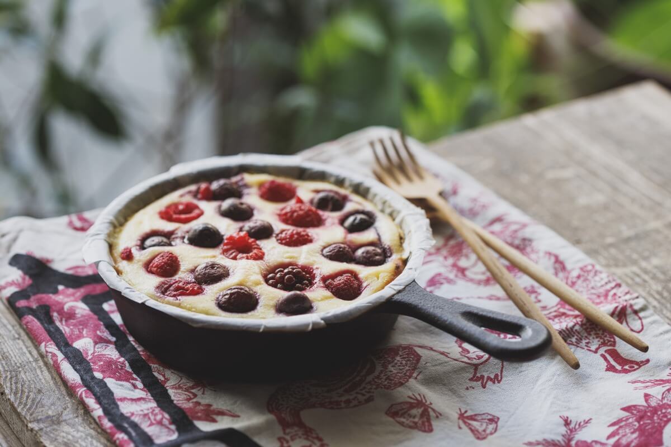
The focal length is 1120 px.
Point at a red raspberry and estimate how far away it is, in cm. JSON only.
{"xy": [178, 288], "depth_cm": 48.6}
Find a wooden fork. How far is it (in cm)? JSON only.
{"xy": [430, 192], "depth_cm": 59.9}
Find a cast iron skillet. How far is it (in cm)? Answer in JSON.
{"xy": [288, 338], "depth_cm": 46.3}
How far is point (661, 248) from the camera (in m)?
0.586
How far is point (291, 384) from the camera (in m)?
0.486
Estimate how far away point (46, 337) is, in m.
0.507
